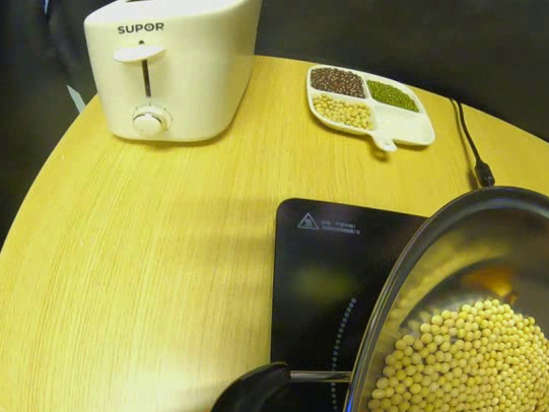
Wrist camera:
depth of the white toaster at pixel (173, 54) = 215 mm
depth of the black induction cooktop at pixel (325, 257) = 201 mm
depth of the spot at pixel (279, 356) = 161 mm
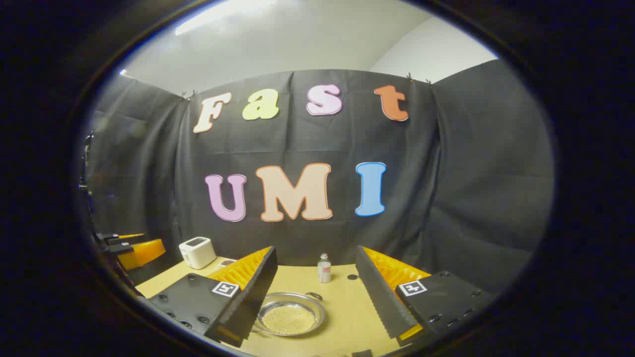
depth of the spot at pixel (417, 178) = 771 mm
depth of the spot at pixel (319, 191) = 801 mm
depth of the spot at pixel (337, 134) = 795 mm
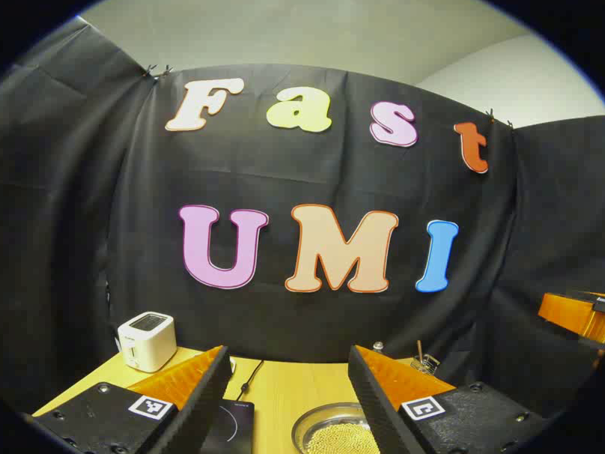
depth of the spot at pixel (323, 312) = 713 mm
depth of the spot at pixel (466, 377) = 678 mm
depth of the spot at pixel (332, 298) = 713 mm
